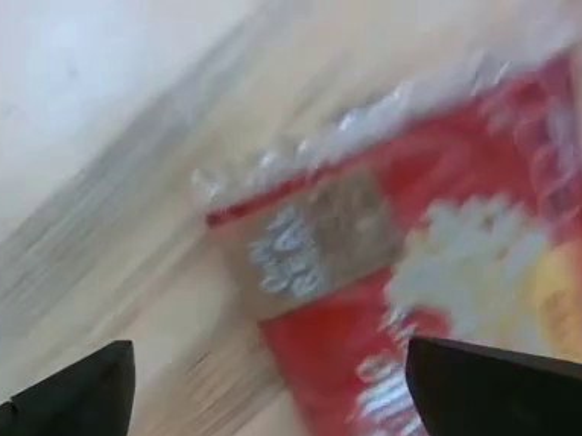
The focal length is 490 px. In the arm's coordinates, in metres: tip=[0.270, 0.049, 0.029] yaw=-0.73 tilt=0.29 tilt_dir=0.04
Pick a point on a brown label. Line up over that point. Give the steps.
Brown label: at (309, 254)
Spot straight below the gripper: (248, 340)
Offset right in the image ~ 0.015 m
Offset up in the image ~ 0.022 m
Image right, in the arm's axes = (cos(yaw), sin(yaw)) = (cos(-0.73), sin(-0.73)) = (0.745, -0.667)
Image up, in the arm's axes = (-sin(yaw), cos(yaw)) = (0.667, 0.745)
Move = offset right * image right + offset up * image up = 0.015 * (0.745, -0.667) + 0.022 * (0.667, 0.745) = (0.026, 0.006) m
Goal = tip + move = (0.270, 0.049) + (0.026, 0.006) = (0.296, 0.055) m
Distance to move = sqrt(0.026**2 + 0.006**2) = 0.027 m
Already lined up (within 0.02 m)? 0.027 >= 0.02, so no
